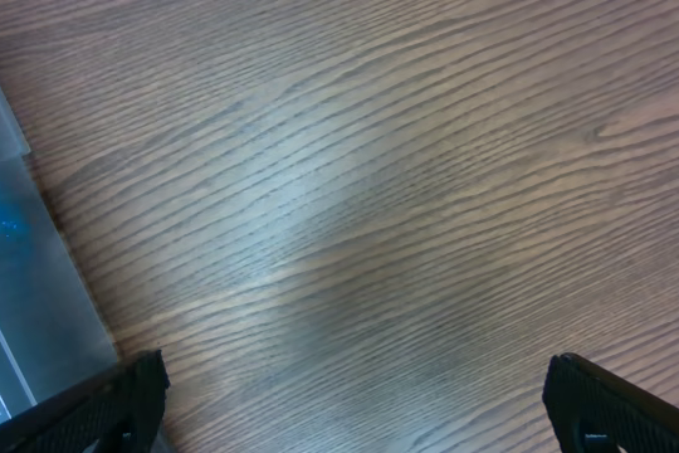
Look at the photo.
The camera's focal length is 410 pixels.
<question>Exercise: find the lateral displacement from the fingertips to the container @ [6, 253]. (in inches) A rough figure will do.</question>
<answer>Left 8 inches</answer>
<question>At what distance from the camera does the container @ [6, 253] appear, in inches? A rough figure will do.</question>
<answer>Approximately 9 inches</answer>
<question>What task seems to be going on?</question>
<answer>Unclear; the gripper isn't holding anything visible</answer>
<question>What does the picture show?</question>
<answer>A wood-grain surface with a translucent plastic item at the left edge and two dark gripper fingers at the bottom corners.</answer>
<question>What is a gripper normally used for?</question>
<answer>It is used for grasping and moving objects.</answer>
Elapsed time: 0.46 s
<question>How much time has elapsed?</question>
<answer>0.46 s</answer>
